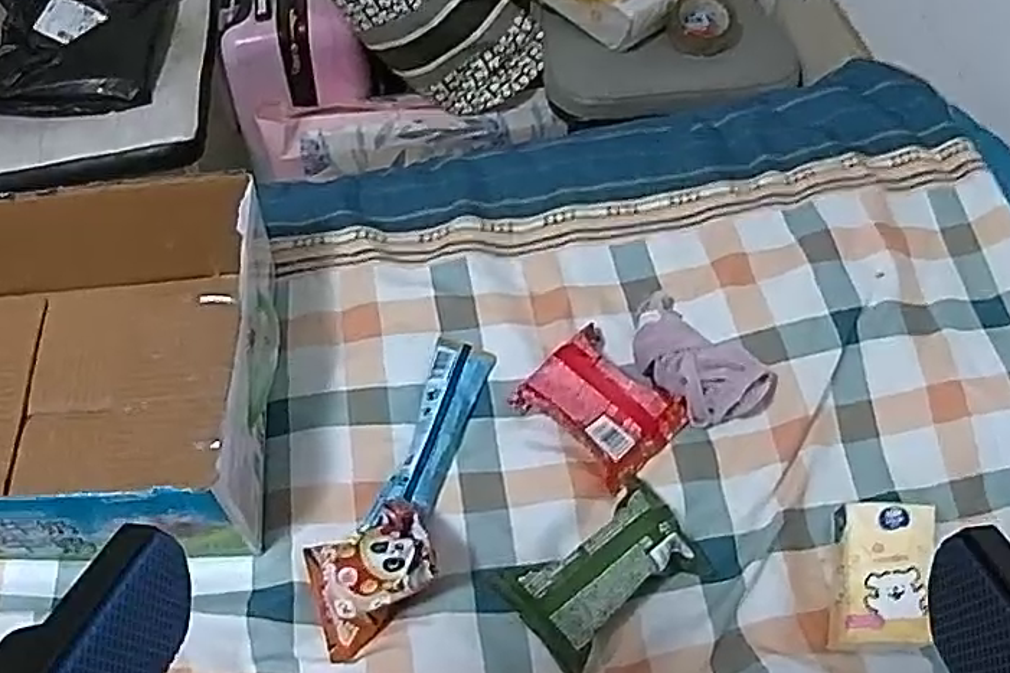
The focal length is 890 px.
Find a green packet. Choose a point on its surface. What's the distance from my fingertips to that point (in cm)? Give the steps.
Where the fingertips would meet: pixel (566, 523), depth ≈ 12.9 cm
Green packet: pixel (577, 595), depth ≈ 50.0 cm
Ahead = object depth − fingertip depth = 50.0 − 12.9 = 37.1 cm
Right of the fingertips ≈ 1.0 cm
Down from the fingertips ≈ 15.0 cm
Distance = √(ahead² + right² + down²) = √(37.1² + 1.0² + 15.0²) = 40.0 cm
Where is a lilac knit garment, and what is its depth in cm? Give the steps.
Pixel: (721, 381)
Opposite edges: (638, 316), (753, 414)
Span in pixels = √((753 − 638)² + (414 − 316)²) = 151 px
True span ≈ 10.8 cm
Depth = focal length × true span ÷ span in pixels = 890 × 10.8 ÷ 151 = 63.7 cm
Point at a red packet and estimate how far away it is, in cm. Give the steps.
Pixel: (608, 407)
Opposite edges: (546, 360), (656, 454)
Span in pixels = √((656 − 546)² + (454 − 360)²) = 145 px
True span ≈ 9.9 cm
Depth = focal length × true span ÷ span in pixels = 890 × 9.9 ÷ 145 = 60.8 cm
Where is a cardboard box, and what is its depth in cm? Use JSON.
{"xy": [41, 375], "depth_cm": 60.9}
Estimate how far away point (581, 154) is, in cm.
77.6
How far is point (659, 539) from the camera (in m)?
0.516
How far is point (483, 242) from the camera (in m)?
0.708
